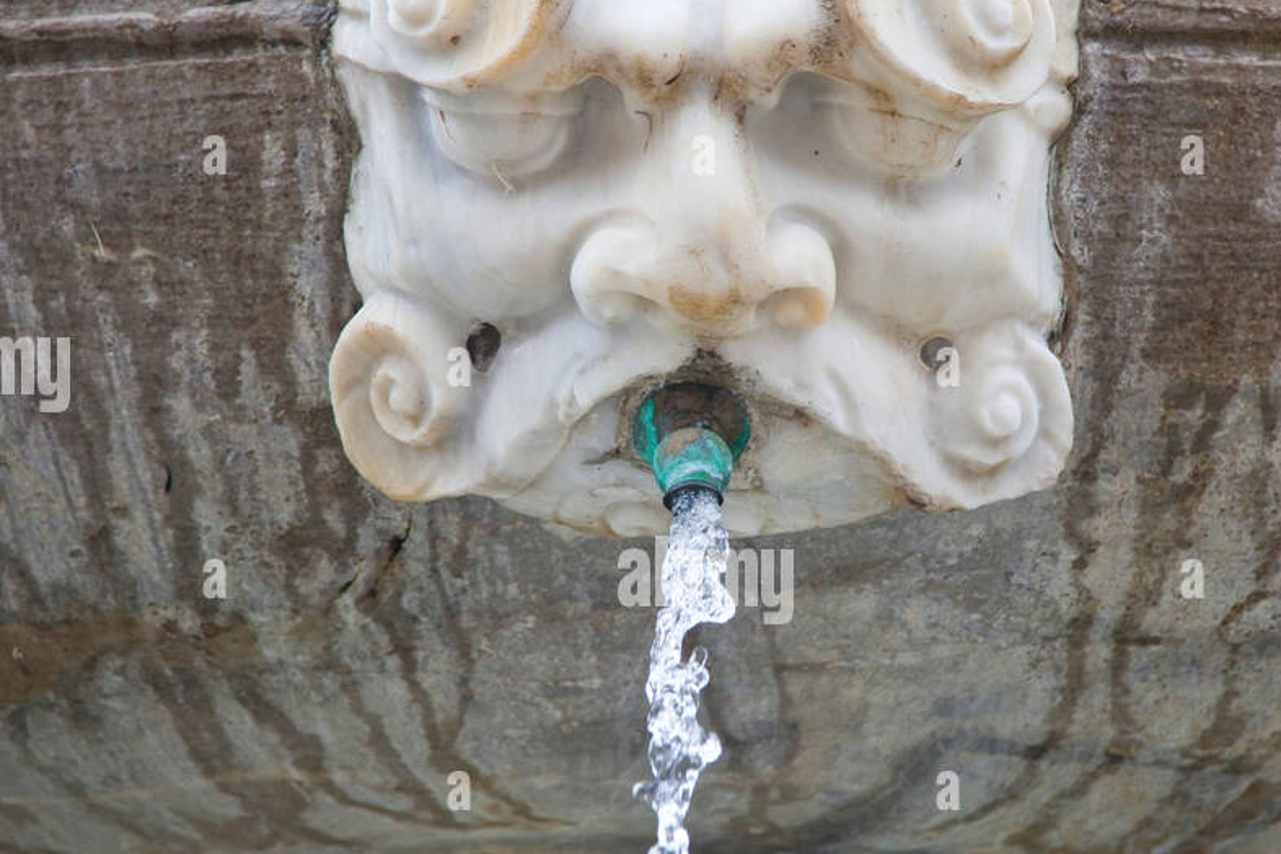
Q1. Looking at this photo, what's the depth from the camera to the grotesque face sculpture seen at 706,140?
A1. roughly 1560 millimetres

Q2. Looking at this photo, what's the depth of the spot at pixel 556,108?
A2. roughly 1571 millimetres

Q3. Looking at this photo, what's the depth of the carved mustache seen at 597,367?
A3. roughly 1597 millimetres

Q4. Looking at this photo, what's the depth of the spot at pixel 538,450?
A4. roughly 1622 millimetres

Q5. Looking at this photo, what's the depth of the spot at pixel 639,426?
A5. roughly 1622 millimetres

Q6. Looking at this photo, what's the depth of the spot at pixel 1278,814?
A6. roughly 1918 millimetres

